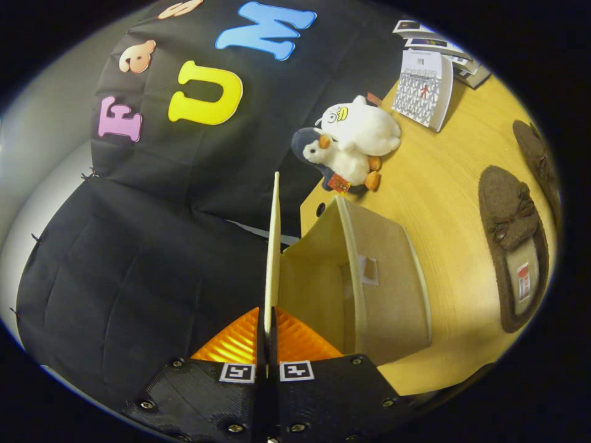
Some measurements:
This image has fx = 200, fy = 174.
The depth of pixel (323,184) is 48 cm.
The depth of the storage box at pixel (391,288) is 21 cm.
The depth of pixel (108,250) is 61 cm.
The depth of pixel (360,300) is 18 cm.
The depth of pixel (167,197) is 96 cm.
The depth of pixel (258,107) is 65 cm.
